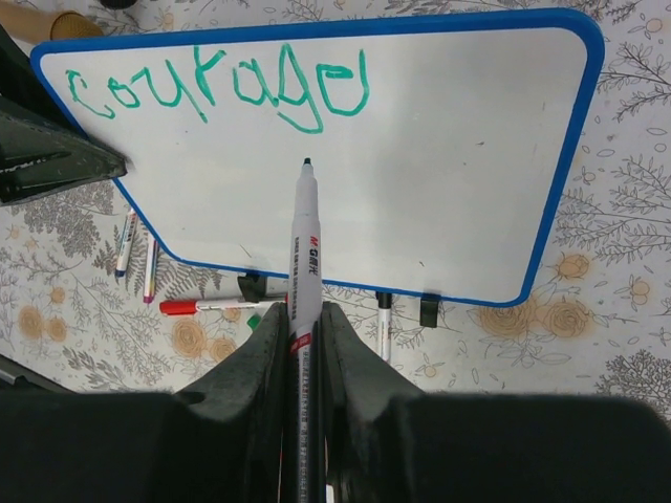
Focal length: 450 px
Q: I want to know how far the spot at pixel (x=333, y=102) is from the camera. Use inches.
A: Approx. 9.2 in.
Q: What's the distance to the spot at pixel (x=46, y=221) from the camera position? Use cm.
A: Approx. 48.2 cm.
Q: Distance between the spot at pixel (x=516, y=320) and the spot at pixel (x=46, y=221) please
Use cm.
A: Approx. 48.4 cm.
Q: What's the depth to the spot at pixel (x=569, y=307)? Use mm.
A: Approx. 342 mm.
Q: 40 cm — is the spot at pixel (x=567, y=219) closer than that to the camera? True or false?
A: True.
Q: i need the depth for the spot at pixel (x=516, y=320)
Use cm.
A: Approx. 35.3 cm.
